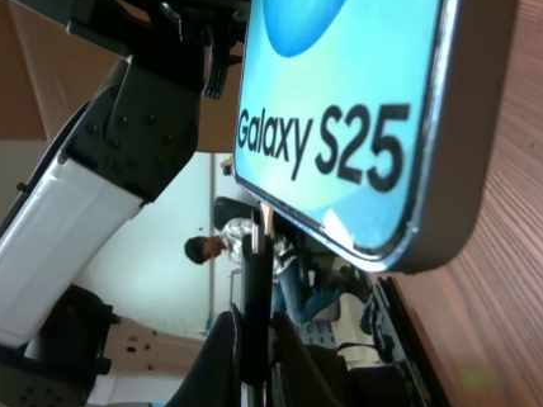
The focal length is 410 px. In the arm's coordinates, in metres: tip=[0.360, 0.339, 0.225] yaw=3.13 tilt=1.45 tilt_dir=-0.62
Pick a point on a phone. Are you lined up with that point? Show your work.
Phone: at (379, 36)
Going straight down, the gripper lands: right of the picture
Gap right in the picture ≈ 0.062 m, after correcting for the viewing angle (in raw pixels, the point is left of the landing spot)
Gap up in the picture ≈ 0.040 m
Picture right, in the arm's axes = (cos(yaw), sin(yaw)) = (cos(3.13), sin(3.13)) = (-1.000, 0.012)
Picture up, in the arm's axes = (-sin(yaw), cos(yaw)) = (-0.012, -1.000)
Move = gap right × picture right + gap up × picture up = 0.062 × (-1.000, 0.012) + 0.040 × (-0.012, -1.000) = (-0.062, -0.039) m
Goal = tip + move = (0.360, 0.339) + (-0.062, -0.039) = (0.298, 0.300) m
Distance to move = √((-0.062)² + (-0.039)²) = 0.073 m
Lined up (within 0.02 m)? 0.073 ≥ 0.02, so no
